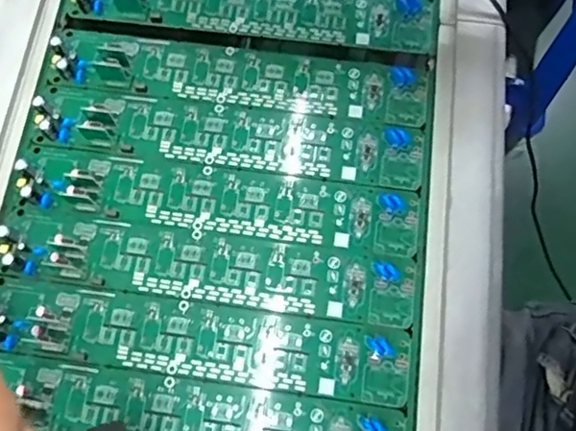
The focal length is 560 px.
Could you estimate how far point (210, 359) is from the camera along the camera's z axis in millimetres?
358

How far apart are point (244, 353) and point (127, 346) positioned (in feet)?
0.249

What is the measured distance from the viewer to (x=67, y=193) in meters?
0.385

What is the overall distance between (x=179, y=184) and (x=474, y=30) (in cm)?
24.2

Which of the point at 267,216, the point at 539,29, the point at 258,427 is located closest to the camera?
the point at 258,427

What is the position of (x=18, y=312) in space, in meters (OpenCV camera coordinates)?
(-0.177, 0.064, 0.366)

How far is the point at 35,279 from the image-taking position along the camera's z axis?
1.223ft

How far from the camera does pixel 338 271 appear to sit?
1.233 ft

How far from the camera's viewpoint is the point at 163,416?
348mm

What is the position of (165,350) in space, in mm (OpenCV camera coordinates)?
(-79, 87, 360)

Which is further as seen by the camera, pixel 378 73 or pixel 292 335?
pixel 378 73

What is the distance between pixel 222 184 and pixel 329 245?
0.281 ft

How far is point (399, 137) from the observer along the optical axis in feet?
1.287

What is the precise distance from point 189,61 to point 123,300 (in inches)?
7.20

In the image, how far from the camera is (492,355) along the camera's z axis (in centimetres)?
34.9

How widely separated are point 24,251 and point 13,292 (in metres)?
0.028

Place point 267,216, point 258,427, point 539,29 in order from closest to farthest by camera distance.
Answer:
point 258,427 → point 267,216 → point 539,29

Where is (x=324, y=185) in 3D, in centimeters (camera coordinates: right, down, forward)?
(2.5, -2.1, 39.3)

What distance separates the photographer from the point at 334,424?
347 millimetres

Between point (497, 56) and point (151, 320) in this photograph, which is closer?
point (151, 320)

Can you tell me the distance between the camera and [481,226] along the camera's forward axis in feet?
1.204

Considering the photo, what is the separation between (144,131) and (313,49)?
0.140 meters

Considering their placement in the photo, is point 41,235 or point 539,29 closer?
point 41,235
